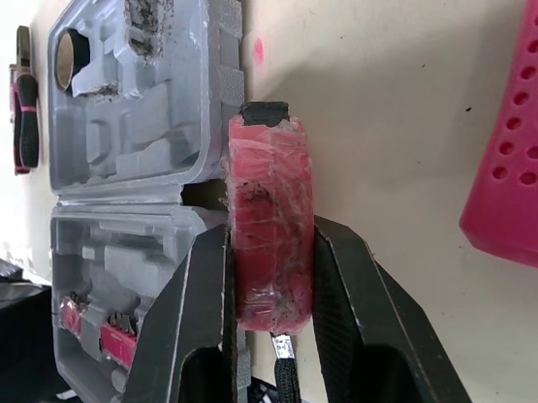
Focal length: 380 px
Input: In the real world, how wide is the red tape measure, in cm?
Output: 1.8
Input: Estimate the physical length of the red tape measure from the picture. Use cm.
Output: 4.5
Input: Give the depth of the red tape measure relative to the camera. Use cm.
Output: 7.8
